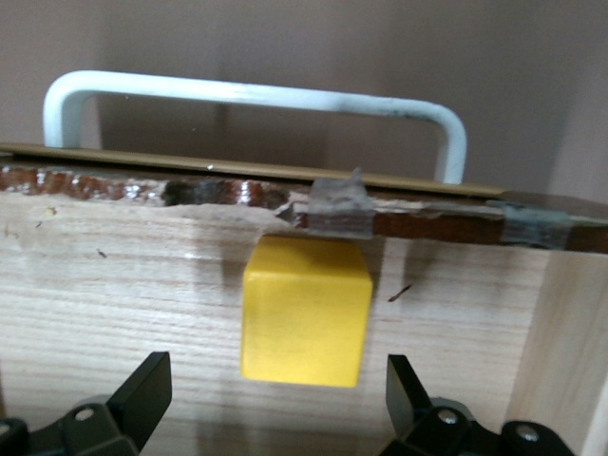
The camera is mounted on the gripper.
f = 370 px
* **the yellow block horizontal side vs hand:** Right
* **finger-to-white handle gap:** 5.5 inches
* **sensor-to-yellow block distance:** 5.8 inches
